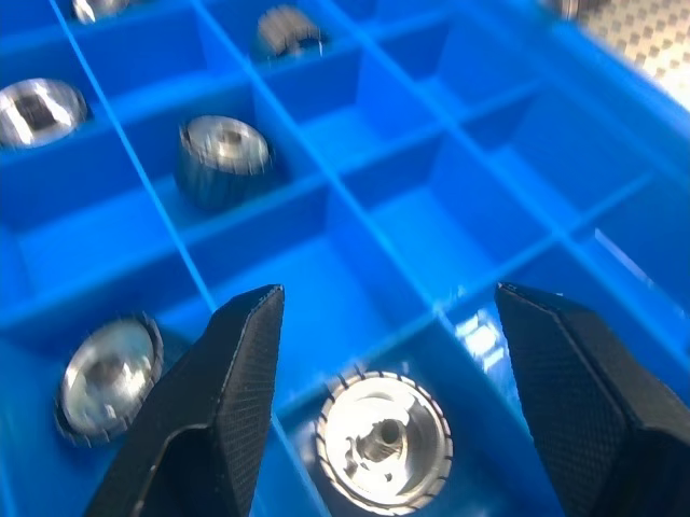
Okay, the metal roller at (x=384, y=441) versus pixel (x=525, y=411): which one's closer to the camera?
Pixel (x=525, y=411) is the nearer one.
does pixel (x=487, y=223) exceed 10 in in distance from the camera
nope
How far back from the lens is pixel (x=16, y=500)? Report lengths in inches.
3.4 in.
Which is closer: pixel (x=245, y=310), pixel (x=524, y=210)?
pixel (x=245, y=310)
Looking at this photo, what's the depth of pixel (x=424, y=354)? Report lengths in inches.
5.3 in or so.
